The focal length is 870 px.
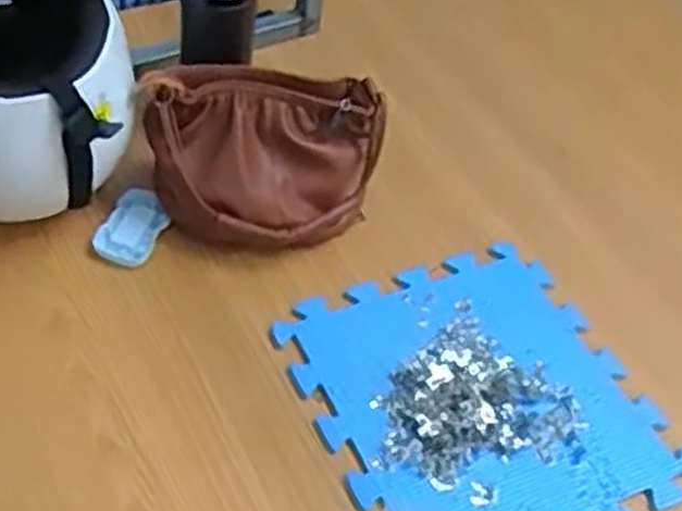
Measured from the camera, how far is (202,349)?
29.63 inches

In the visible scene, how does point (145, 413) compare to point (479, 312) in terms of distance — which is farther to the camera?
point (479, 312)

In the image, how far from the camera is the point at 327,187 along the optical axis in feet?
2.72

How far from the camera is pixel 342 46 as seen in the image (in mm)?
1058

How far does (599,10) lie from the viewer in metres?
1.15

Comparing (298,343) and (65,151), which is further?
(298,343)

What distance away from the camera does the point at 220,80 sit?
30.41 inches

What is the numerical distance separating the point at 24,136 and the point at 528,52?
697 millimetres

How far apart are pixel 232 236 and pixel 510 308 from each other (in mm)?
269

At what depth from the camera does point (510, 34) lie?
114.7 cm

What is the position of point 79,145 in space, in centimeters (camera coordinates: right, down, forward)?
(-20.9, -8.8, 68.1)

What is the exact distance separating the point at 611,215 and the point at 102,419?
0.62 metres

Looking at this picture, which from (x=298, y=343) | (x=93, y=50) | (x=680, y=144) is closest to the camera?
(x=93, y=50)

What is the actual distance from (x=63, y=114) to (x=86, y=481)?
28.5cm

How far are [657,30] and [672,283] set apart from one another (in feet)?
1.16

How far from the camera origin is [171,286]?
791mm

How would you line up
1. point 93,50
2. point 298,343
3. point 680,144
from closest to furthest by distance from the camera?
point 93,50 < point 298,343 < point 680,144

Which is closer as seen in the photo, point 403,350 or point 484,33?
point 403,350

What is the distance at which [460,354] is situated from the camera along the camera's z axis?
781 mm

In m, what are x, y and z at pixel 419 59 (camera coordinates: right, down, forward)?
(0.098, -0.248, 1.102)

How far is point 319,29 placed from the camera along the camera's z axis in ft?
3.49

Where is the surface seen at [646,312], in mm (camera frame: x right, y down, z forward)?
(328, 61, 968)

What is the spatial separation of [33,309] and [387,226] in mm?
353
